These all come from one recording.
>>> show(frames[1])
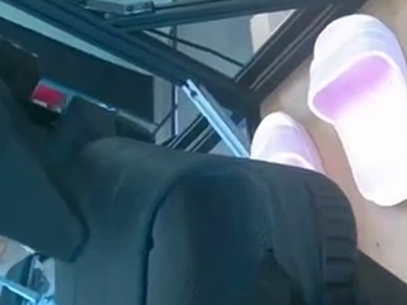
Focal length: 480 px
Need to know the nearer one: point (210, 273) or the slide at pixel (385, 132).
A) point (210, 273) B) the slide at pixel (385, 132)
A) point (210, 273)
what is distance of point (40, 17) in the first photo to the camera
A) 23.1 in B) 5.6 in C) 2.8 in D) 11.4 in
A) 23.1 in
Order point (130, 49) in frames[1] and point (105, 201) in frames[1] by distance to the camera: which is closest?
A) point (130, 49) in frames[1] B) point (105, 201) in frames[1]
B) point (105, 201) in frames[1]
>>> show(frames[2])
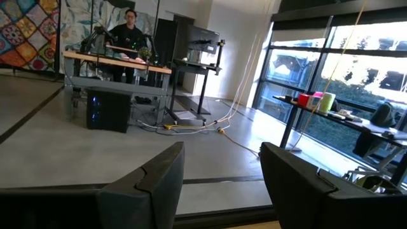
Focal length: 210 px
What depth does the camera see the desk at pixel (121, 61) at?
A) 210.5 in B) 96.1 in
B) 96.1 in
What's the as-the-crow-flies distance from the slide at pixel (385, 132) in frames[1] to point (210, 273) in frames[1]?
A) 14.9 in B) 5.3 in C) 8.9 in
A) 14.9 in
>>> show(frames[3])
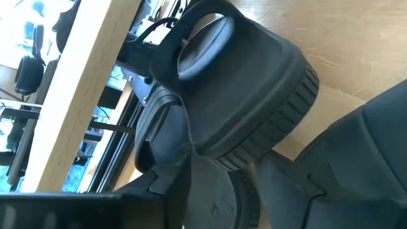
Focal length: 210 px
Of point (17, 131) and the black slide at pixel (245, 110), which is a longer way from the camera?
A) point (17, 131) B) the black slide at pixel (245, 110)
A) point (17, 131)
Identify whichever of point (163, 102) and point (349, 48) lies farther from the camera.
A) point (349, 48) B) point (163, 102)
B) point (163, 102)
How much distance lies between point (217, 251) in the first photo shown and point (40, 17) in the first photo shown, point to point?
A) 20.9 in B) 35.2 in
A) 20.9 in
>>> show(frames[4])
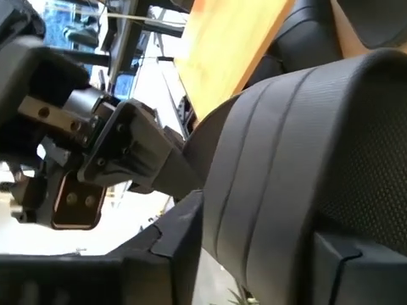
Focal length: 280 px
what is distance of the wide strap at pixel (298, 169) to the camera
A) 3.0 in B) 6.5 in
A) 3.0 in
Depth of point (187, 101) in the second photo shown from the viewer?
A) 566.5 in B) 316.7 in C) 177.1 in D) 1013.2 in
C) 177.1 in
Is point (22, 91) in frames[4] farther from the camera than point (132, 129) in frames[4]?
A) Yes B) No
B) No
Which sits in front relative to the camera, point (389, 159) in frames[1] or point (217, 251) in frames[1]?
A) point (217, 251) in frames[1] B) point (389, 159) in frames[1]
A) point (217, 251) in frames[1]
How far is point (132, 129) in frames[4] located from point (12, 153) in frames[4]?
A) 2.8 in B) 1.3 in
A) 2.8 in
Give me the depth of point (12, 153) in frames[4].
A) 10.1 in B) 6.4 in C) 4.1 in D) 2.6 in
B) 6.4 in
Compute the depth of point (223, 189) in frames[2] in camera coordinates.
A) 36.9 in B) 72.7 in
B) 72.7 in
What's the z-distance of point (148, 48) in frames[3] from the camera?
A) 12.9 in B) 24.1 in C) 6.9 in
A) 12.9 in
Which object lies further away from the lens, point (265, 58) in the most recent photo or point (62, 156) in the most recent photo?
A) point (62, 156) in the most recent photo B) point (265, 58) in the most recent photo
B) point (265, 58) in the most recent photo
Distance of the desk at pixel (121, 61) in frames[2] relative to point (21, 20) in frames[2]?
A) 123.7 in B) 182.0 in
A) 123.7 in
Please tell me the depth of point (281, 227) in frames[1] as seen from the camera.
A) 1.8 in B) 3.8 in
B) 3.8 in
